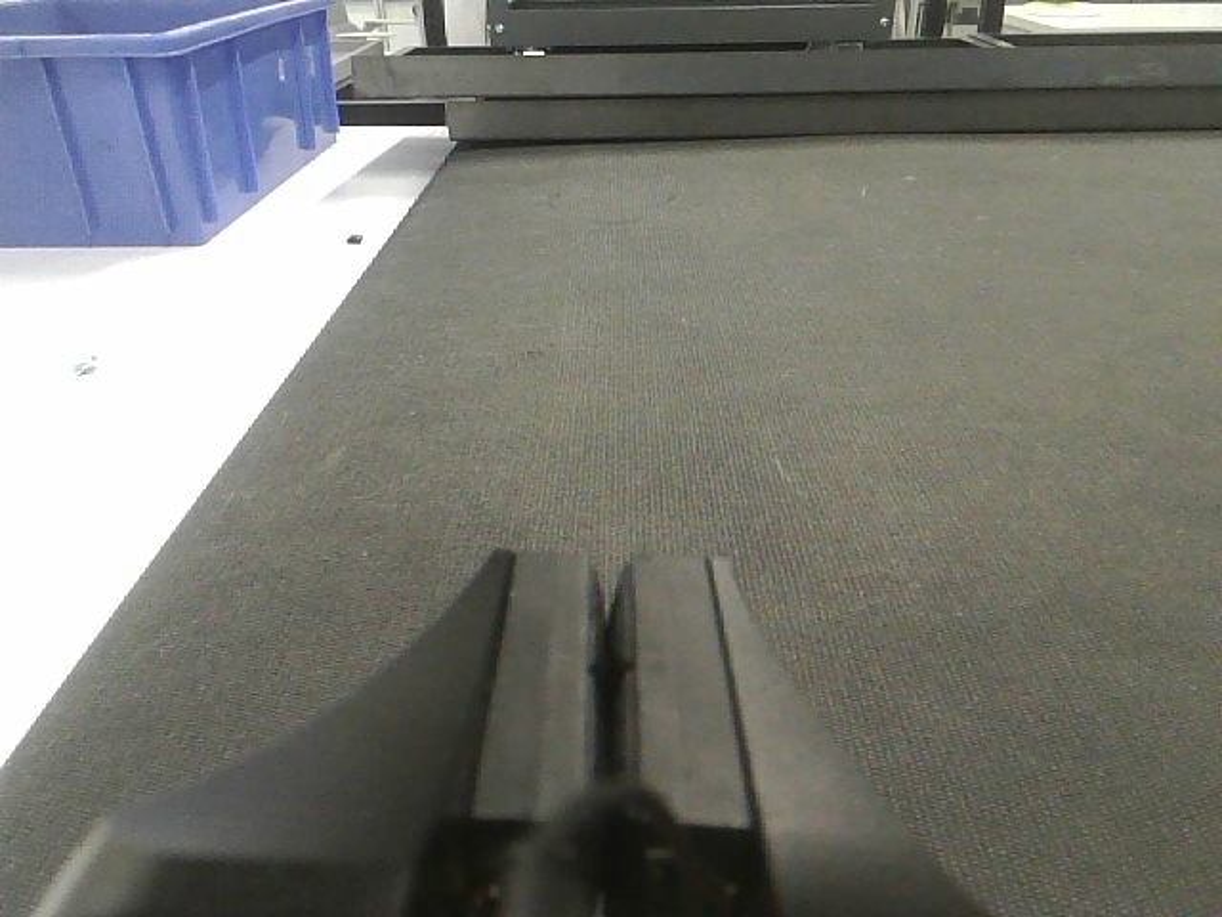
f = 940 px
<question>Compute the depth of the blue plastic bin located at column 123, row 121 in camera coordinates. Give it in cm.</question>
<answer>about 71.8 cm</answer>
